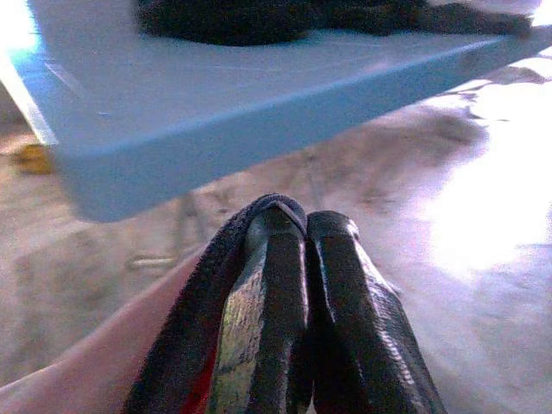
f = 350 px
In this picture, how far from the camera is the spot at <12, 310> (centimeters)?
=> The z-distance from the camera to the spot at <12, 310> is 86 centimeters.
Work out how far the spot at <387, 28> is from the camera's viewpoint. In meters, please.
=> The spot at <387, 28> sits 0.37 meters from the camera.
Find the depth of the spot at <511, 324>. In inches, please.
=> The camera sees the spot at <511, 324> at a depth of 34 inches.
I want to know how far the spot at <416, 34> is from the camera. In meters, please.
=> The spot at <416, 34> sits 0.38 meters from the camera.
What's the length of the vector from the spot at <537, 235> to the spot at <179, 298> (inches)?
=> distance from the spot at <537, 235> to the spot at <179, 298> is roughly 52 inches
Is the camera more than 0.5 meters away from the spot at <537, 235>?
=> Yes
